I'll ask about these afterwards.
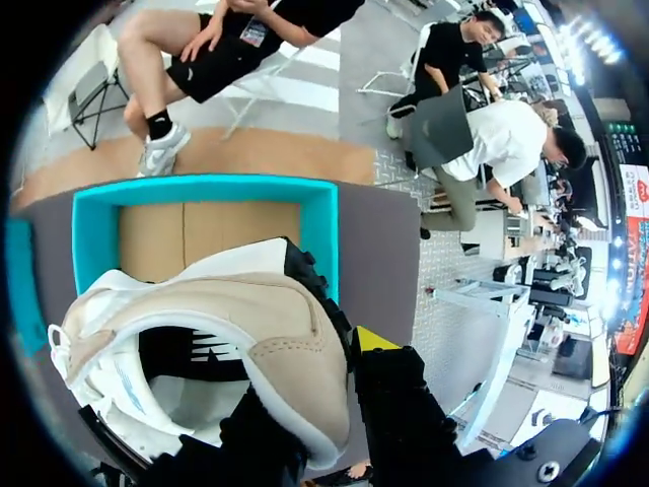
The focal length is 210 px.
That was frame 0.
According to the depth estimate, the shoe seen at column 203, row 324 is 6.2 cm from the camera.
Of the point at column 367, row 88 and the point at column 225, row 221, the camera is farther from the point at column 367, row 88.
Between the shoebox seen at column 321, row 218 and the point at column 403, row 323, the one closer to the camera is the shoebox seen at column 321, row 218.
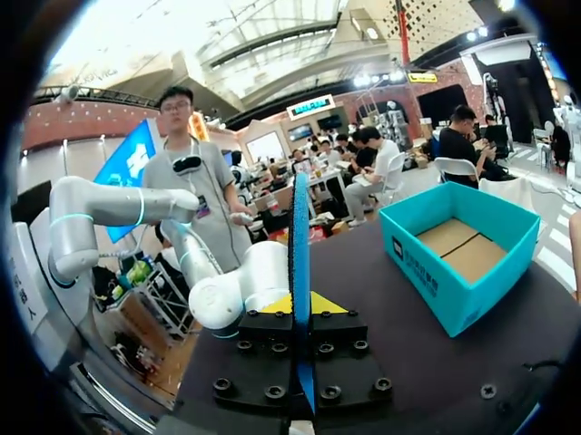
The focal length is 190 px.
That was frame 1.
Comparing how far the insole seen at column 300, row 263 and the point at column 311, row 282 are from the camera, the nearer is the insole seen at column 300, row 263.
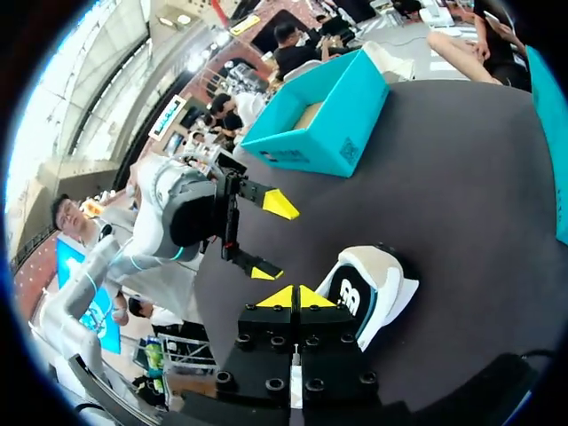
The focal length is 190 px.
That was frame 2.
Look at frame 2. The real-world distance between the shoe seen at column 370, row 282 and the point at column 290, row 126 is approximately 62.9 cm.
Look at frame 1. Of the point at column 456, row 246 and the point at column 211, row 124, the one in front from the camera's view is the point at column 456, row 246.
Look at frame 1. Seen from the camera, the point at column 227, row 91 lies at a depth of 498.7 cm.
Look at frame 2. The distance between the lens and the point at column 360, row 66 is 29.1 cm.
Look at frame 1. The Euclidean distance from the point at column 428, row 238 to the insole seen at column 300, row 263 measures 57.0 cm.
